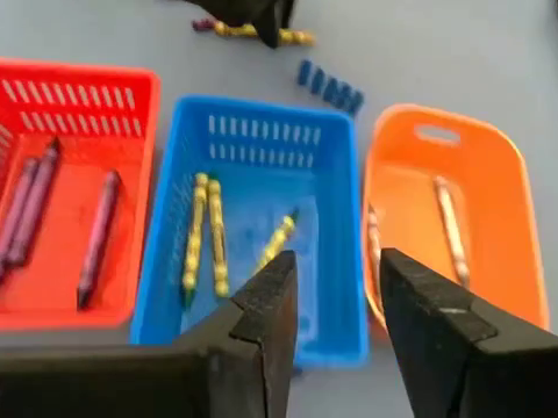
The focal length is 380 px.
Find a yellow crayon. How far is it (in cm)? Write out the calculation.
Location: (215, 201)
Opposite edges: (213, 179), (222, 296)
Apparent size = √((222 − 213)² + (296 − 179)²) = 117 px
Real size ≈ 8.0 cm
Distance = focal length × real size / apparent size = 380 × 8.0 / 117 = 26.0 cm
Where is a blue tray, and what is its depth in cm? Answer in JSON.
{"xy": [274, 149], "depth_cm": 26.7}
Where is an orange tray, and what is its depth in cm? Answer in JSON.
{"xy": [469, 155], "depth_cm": 28.0}
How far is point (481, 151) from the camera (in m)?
0.272
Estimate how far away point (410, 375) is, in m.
0.084
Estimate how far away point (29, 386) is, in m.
0.036
